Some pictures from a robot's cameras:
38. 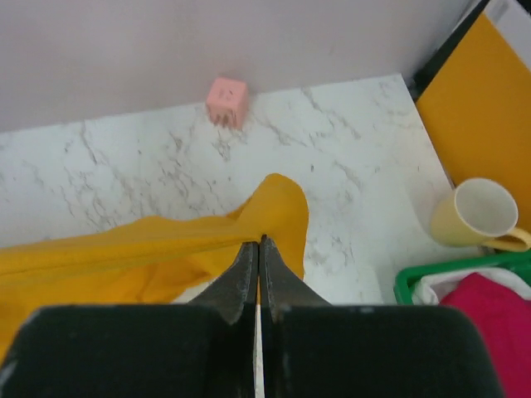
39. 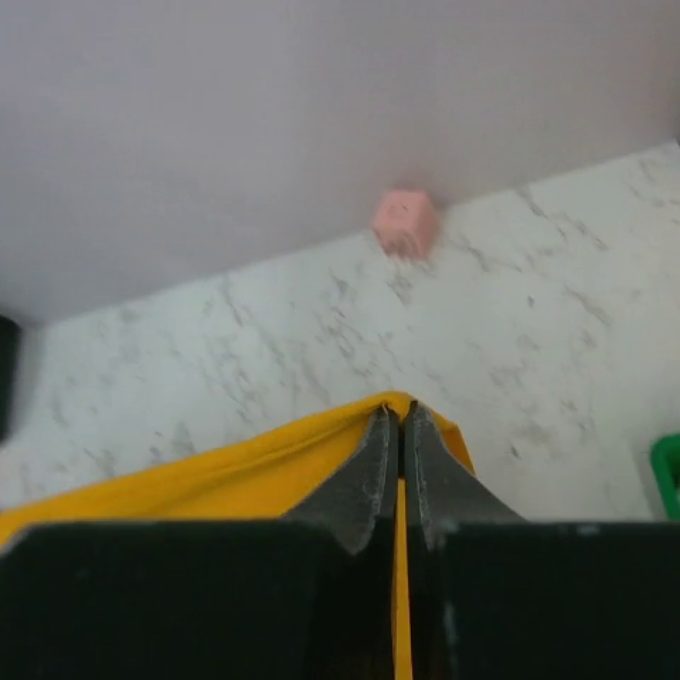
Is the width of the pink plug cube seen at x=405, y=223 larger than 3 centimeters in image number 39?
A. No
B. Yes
B

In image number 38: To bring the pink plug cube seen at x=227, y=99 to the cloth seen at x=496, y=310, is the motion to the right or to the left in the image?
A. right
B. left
A

